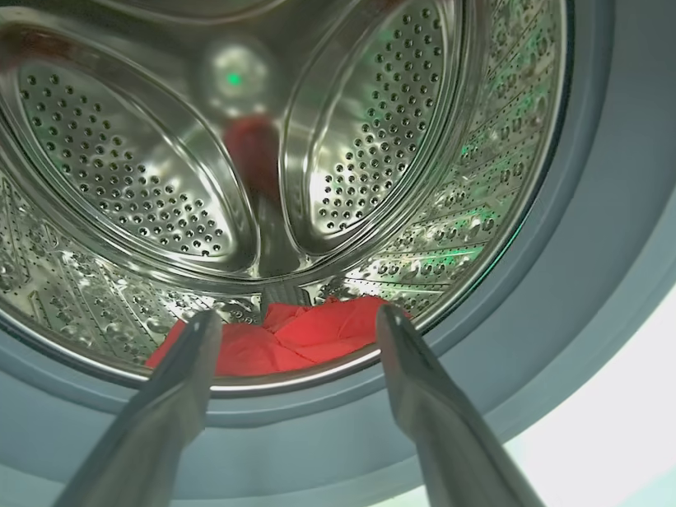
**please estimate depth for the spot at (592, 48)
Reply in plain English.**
The distance between the lens and the spot at (592, 48) is 6.5 inches.

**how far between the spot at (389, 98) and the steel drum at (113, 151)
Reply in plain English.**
The distance separating the spot at (389, 98) and the steel drum at (113, 151) is roughly 12.3 inches.

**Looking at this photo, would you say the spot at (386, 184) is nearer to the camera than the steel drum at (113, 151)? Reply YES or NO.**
NO

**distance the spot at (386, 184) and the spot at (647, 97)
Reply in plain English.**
distance from the spot at (386, 184) to the spot at (647, 97) is roughly 14.8 inches

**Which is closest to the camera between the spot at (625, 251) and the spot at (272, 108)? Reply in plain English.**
Of the spot at (625, 251) and the spot at (272, 108), nearest the camera position is the spot at (625, 251).

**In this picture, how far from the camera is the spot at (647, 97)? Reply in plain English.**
Relative to the camera, the spot at (647, 97) sits at a depth of 5.7 inches.

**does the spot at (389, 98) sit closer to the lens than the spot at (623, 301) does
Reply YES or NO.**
NO

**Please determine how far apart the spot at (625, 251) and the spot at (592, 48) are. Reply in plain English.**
The 3D distance between the spot at (625, 251) and the spot at (592, 48) comes to 3.2 inches.

